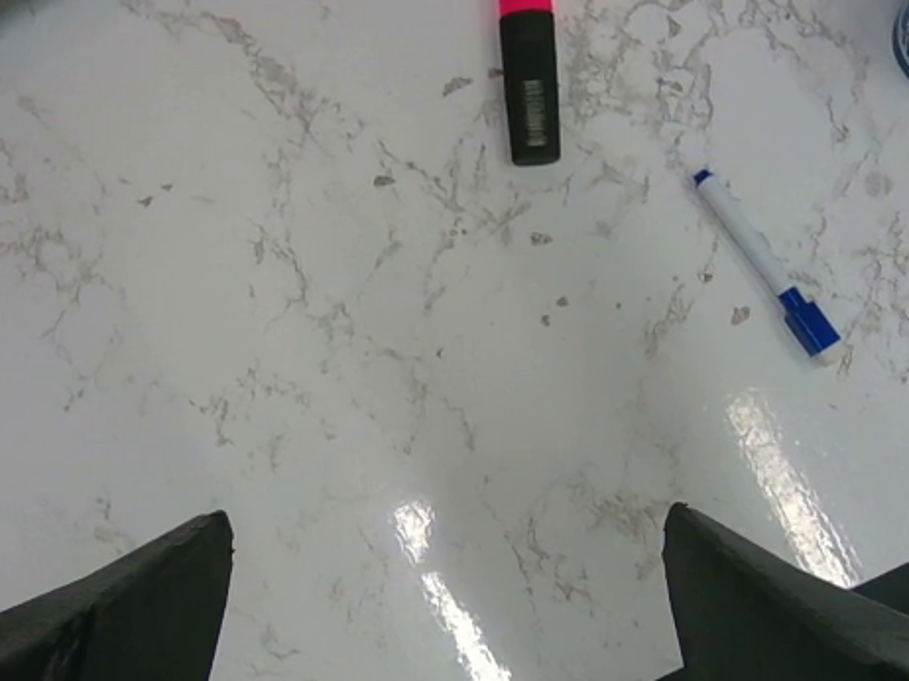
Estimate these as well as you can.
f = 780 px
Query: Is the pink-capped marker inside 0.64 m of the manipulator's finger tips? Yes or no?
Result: yes
